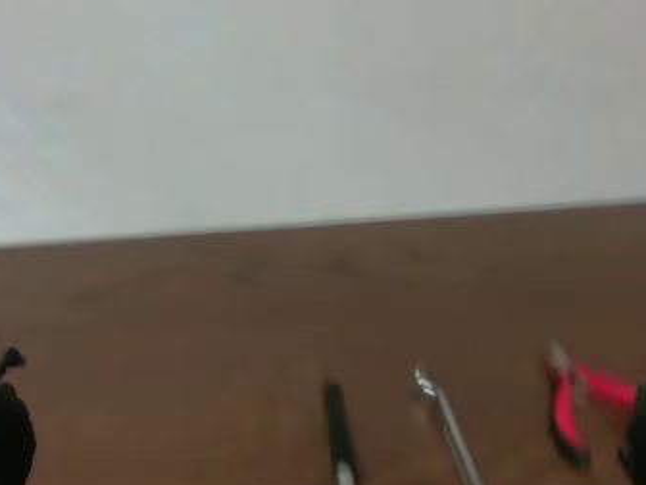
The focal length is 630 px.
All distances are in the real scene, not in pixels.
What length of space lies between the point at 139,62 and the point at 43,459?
0.33 m

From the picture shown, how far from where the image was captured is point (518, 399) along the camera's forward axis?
42.5 cm

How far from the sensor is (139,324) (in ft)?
1.66

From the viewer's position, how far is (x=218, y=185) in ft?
2.01

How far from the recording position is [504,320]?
0.50 meters

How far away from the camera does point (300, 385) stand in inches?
17.40

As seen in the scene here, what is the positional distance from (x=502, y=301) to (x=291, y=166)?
0.776 ft

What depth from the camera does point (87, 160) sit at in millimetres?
581

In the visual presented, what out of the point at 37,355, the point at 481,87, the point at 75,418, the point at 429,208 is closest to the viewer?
the point at 75,418

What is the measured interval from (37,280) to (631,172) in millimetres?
611

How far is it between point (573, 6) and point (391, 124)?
20.1 centimetres

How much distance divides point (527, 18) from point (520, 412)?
1.184 feet

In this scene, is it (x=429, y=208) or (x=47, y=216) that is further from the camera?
(x=429, y=208)

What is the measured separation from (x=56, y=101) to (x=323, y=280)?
11.29 inches

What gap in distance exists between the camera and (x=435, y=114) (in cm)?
60.6

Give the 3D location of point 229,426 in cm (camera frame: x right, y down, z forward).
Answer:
(-6.0, 11.8, 40.9)

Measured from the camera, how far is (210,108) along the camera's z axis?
57.1 centimetres

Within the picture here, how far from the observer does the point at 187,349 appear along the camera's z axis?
47.7 cm

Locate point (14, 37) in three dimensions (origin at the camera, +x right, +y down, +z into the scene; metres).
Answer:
(-0.261, -0.174, 0.516)

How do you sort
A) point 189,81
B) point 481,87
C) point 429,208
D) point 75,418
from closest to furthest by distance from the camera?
point 75,418 < point 189,81 < point 481,87 < point 429,208

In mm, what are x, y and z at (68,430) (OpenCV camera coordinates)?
(-164, 120, 408)

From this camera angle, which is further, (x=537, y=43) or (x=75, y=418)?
(x=537, y=43)

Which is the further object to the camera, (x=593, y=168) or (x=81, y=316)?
(x=593, y=168)
